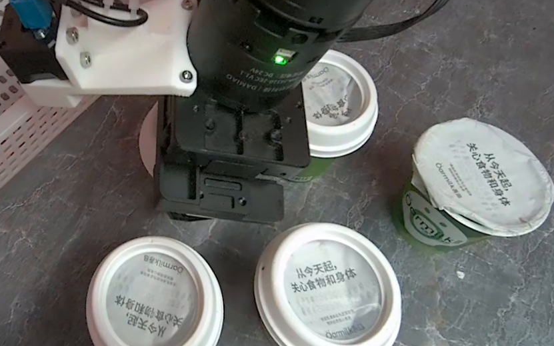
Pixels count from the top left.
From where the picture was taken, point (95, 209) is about 13 inches away.
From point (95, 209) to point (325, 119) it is 7 inches.
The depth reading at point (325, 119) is 12 inches.
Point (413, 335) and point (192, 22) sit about 9 inches from each other.
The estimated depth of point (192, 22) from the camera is 8 inches.
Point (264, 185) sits 9 inches from the camera.
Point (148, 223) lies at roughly 13 inches from the camera.
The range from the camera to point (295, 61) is 7 inches.
